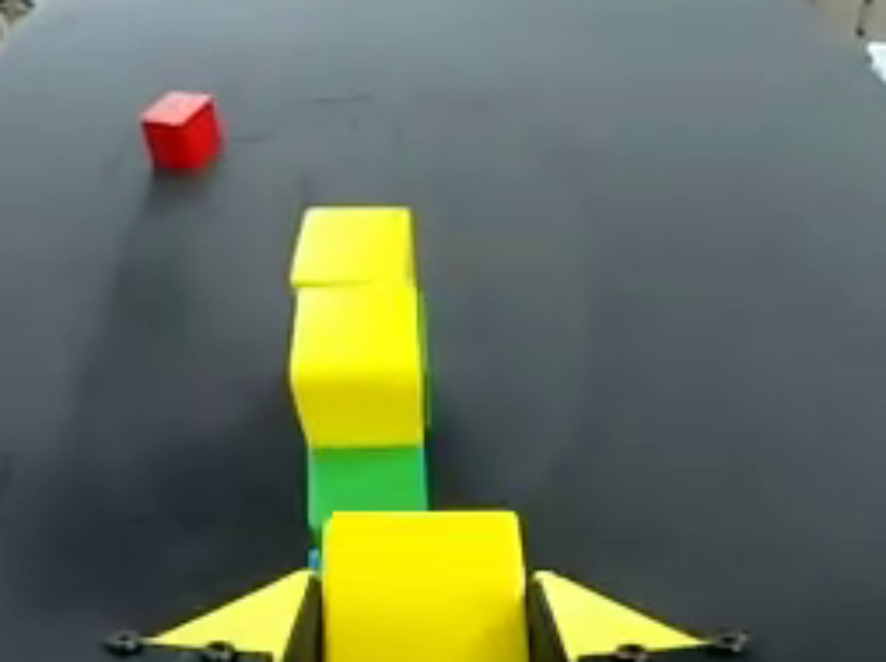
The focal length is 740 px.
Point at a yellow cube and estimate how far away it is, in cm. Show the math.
Location: (355, 355)
Opposite edges: (353, 289), (360, 447)
Span in the image = √((360 - 353)² + (447 - 289)²) = 158 px
Real span ≈ 4.0 cm
Distance = focal length × real span / span in the image = 740 × 4.0 / 158 = 18.7 cm
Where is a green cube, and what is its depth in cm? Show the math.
Location: (383, 481)
Opposite edges: (308, 492), (424, 488)
Span in the image = √((424 - 308)² + (492 - 488)²) = 116 px
Real span ≈ 2.9 cm
Distance = focal length × real span / span in the image = 740 × 2.9 / 116 = 18.5 cm
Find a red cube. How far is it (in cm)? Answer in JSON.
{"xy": [183, 131], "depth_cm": 36.6}
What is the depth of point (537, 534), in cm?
23.5
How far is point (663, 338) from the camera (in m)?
0.29
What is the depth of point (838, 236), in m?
0.33
